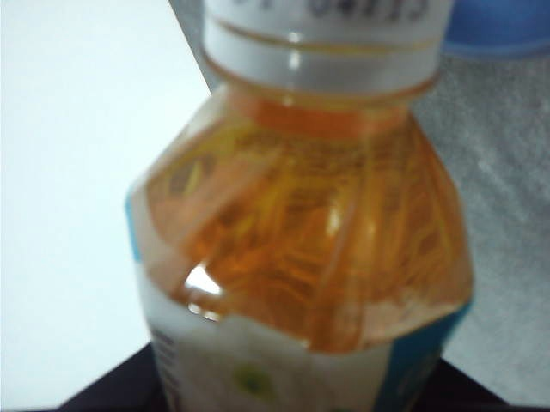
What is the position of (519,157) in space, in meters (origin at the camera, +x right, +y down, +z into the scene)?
(0.133, -0.028, 0.220)

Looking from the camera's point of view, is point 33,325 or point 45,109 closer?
point 45,109

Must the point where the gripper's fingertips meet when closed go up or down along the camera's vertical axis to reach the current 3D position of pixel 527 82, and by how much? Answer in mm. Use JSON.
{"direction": "up", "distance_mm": 90}

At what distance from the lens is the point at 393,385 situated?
0.074 m

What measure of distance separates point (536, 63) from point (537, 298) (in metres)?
0.176

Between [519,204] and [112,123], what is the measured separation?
1.576ft

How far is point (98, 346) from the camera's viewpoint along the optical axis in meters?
0.662

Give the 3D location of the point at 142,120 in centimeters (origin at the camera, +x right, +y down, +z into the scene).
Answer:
(-19.4, -12.0, 54.5)

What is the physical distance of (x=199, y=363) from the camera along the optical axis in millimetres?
94

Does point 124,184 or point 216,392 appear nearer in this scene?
point 216,392

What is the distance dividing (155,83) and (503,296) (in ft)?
1.572

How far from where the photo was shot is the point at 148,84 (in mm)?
531

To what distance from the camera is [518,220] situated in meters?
0.249

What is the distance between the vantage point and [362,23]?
278mm

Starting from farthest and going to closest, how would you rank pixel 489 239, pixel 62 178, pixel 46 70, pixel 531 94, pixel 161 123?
pixel 161 123
pixel 62 178
pixel 46 70
pixel 489 239
pixel 531 94

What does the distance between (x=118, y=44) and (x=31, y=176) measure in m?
0.199

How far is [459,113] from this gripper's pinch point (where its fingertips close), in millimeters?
178

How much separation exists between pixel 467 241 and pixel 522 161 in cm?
10.2

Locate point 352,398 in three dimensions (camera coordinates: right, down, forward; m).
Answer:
(0.018, 0.048, 0.098)

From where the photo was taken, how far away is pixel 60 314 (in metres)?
0.599

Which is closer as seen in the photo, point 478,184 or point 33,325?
point 478,184

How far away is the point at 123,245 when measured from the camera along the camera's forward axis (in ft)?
1.997

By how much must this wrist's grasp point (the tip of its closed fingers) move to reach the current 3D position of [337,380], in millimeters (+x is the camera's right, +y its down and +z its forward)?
(16, 22, -7)

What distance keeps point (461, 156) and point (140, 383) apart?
0.242 metres

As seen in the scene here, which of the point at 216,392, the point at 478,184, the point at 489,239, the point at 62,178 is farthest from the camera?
the point at 62,178

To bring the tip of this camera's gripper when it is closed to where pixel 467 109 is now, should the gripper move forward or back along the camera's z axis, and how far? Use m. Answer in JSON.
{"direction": "forward", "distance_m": 0.106}

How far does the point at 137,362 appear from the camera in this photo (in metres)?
0.081
